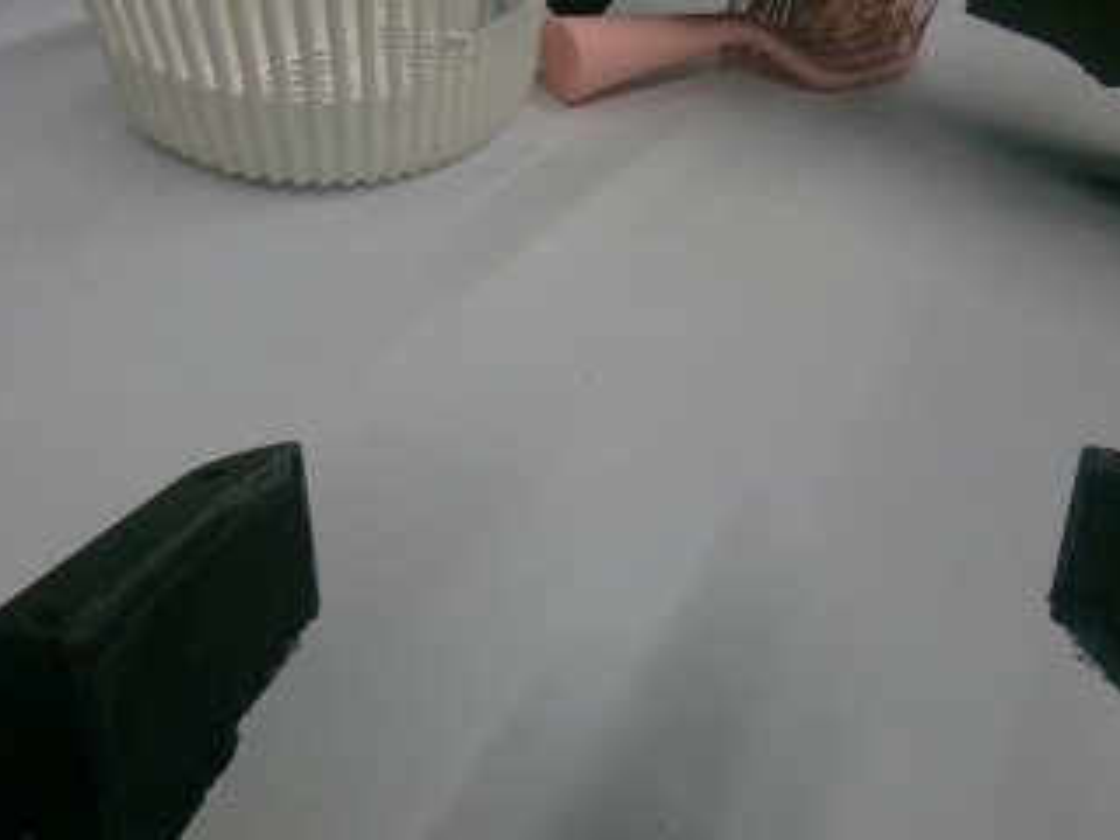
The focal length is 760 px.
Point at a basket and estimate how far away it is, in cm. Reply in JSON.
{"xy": [288, 99], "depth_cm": 21.2}
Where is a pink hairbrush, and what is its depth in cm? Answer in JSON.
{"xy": [831, 43], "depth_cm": 35.9}
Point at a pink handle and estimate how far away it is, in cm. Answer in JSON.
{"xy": [596, 50], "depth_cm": 30.4}
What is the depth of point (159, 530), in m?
0.066
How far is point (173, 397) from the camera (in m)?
0.182
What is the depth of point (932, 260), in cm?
28.3
